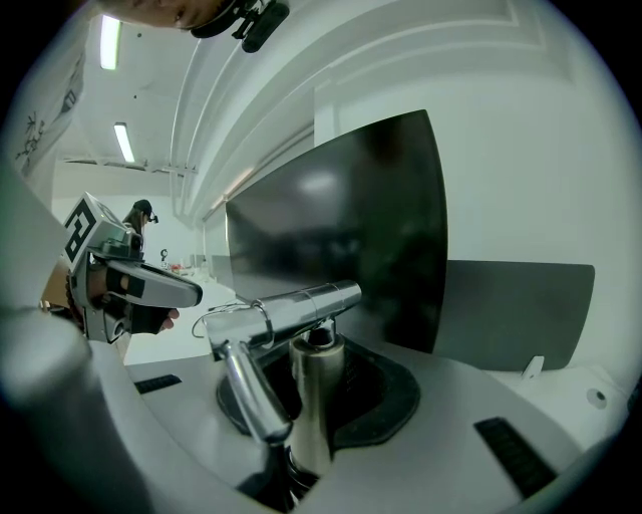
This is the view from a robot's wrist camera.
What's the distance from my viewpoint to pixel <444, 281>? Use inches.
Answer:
5.8
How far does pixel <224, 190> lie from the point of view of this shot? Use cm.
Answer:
156.9
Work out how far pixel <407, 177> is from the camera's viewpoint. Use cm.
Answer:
15.7
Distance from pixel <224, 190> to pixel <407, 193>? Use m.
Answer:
2.042
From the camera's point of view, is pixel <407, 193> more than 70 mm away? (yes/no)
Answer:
Yes
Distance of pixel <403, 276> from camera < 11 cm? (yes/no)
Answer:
No
